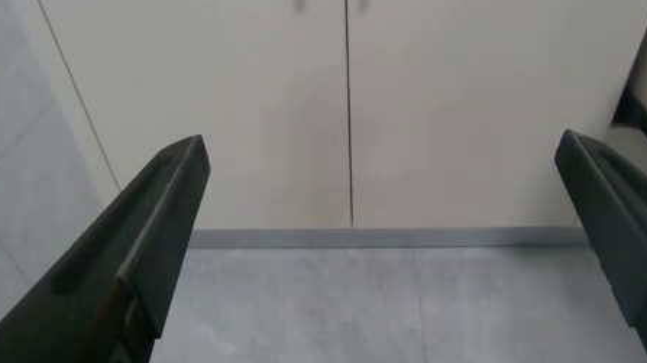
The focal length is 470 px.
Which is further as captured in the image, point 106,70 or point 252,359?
point 252,359

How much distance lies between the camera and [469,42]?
64.2 cm

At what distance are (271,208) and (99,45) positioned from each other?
386mm

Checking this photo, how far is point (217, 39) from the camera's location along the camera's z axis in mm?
662

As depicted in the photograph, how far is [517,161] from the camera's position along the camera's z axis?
775 mm

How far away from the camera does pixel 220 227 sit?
0.918 meters

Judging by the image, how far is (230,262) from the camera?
1013 mm

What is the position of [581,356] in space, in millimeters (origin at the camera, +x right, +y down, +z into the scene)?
(442, 300, 789)

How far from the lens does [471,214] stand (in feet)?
2.837

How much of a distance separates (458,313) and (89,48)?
2.470ft

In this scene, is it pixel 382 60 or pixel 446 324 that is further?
pixel 446 324

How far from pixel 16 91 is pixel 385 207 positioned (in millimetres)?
594

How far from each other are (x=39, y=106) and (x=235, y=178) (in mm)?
307

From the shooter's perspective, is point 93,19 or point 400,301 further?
point 400,301

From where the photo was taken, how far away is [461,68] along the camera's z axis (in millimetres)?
670

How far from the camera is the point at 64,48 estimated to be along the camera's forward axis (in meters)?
0.685

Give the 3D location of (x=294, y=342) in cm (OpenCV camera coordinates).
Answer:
(-5.1, 28.8, 86.0)

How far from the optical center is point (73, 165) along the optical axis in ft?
2.569

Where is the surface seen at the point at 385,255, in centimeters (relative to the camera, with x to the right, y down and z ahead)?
(13.2, 15.6, 100.0)

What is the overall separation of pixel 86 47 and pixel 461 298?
2.499ft

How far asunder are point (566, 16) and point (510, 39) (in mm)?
77
